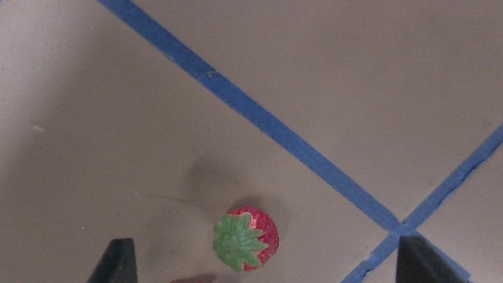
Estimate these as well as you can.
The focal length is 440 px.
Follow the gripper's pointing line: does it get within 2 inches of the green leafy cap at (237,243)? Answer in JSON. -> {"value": true}
